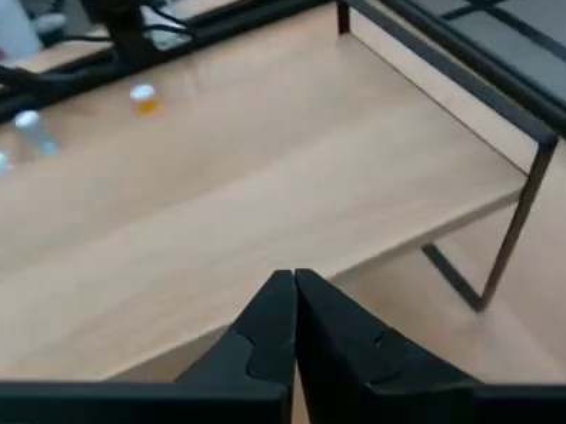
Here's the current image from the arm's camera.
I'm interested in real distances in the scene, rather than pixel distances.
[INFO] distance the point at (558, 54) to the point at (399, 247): 201.6 cm
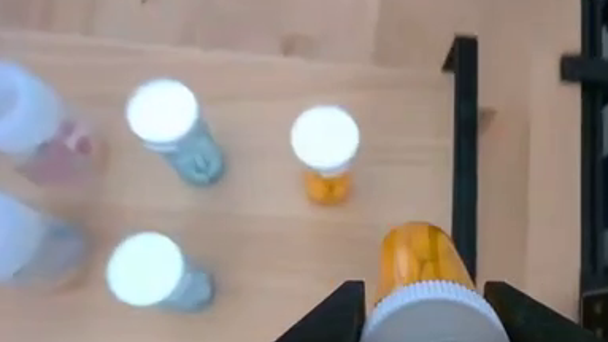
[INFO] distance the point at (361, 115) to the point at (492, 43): 23.1 cm
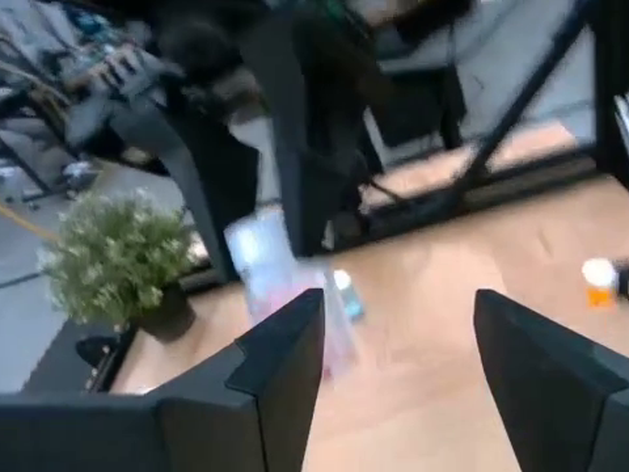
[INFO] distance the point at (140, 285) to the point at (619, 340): 48.0 cm
